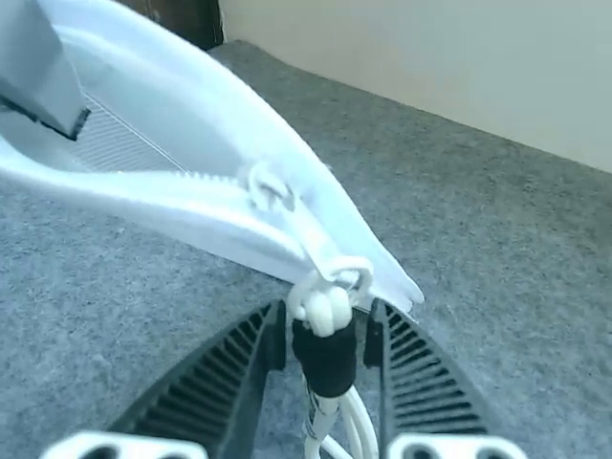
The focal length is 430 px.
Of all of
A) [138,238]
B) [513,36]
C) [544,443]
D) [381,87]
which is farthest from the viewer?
[381,87]

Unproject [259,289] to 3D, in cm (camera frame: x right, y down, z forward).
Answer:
(-3.8, 3.9, 28.6)

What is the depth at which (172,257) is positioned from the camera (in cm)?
31.1

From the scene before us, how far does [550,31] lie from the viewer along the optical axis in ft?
1.19

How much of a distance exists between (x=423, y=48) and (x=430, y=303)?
30.4cm

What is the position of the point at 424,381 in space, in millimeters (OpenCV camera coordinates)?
(23, 32, 92)

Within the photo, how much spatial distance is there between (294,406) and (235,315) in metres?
0.07

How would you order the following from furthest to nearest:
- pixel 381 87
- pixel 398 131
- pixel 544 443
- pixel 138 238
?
pixel 381 87 → pixel 398 131 → pixel 138 238 → pixel 544 443

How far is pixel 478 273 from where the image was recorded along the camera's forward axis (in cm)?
29.2

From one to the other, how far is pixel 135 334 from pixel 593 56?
400 mm

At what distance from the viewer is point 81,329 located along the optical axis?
0.26 metres

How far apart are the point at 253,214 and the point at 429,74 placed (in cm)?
43.3

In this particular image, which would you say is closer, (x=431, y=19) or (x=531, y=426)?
(x=531, y=426)

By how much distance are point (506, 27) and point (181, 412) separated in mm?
420

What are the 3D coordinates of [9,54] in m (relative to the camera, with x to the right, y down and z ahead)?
(-0.077, -0.044, 0.107)

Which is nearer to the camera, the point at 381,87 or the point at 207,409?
the point at 207,409

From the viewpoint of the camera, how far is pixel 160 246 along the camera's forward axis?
0.32 metres

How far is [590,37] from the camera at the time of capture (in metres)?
0.34

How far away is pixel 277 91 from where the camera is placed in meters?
0.54

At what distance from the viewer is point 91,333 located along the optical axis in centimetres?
26.1

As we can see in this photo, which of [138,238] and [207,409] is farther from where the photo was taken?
[138,238]

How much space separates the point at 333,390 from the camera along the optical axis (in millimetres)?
123

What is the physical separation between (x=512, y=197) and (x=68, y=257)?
34.8 centimetres
